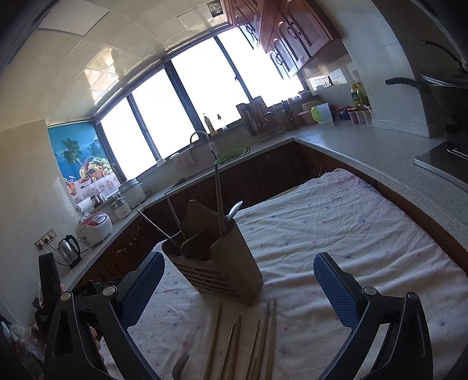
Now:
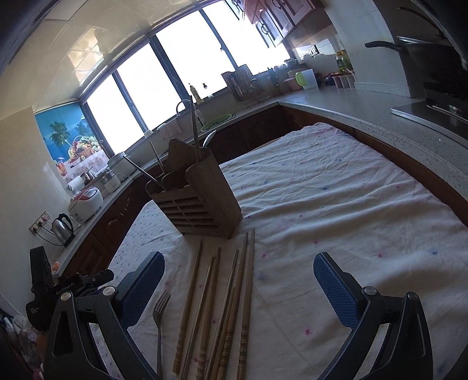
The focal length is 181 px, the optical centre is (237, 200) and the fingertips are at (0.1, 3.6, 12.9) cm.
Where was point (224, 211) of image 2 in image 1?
[246, 283]
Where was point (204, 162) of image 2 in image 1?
[228, 236]
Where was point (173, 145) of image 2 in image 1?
[193, 207]
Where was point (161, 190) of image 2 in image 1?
[179, 254]
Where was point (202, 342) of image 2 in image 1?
out of view
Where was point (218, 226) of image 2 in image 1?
[239, 296]
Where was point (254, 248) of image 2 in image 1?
[276, 320]
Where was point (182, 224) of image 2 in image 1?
[200, 286]
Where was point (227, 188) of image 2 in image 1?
[250, 258]
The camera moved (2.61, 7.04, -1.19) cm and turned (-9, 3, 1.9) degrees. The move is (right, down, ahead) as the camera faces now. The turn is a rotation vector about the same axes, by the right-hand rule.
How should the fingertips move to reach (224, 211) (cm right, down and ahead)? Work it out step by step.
Match in image 1: (246, 283)
Lens distortion: too large to triangulate
Depth ≈ 30.2 cm
Right of the camera = (x − centre x) × depth ÷ focal length = (224 − 237) × 30.2 ÷ 181 = -2.2 cm
Down from the camera = (y − centre y) × depth ÷ focal length = (211 − 200) × 30.2 ÷ 181 = 1.8 cm
From the fingertips = (right, down, depth) − fingertips = (-2.2, 1.8, 30.2) − (0.1, 3.6, 12.9) = (-2.3, -1.8, 17.3) cm
If I closed now, would that point be between the fingertips? no
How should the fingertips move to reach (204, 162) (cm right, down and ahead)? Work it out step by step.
Match in image 1: (228, 236)
Lens distortion: small
With the camera's turn undone = (228, 236) rotated by (9, -3, -1.9) degrees = (219, 208)
Shift in y = 208 − 162 = 46 px
Pixels from centre = 208 − 200 = 8 px
Depth = (focal length × move down − pixels from centre × move ahead) ÷ shift = (181 × 7.04 − 8 × (-1.19)) ÷ 46 = (1274.24 − (-9.52)) ÷ 46 = 1283.76 ÷ 46 = 27.9 cm
Right of the camera ≈ -5.3 cm
Down from the camera ≈ -6.0 cm
From the fingertips = (right, down, depth) − fingertips = (-5.3, -6.0, 27.9) − (0.1, 3.6, 12.9) = (-5.4, -9.6, 15.0) cm
If I closed now, would that point be between the fingertips? no
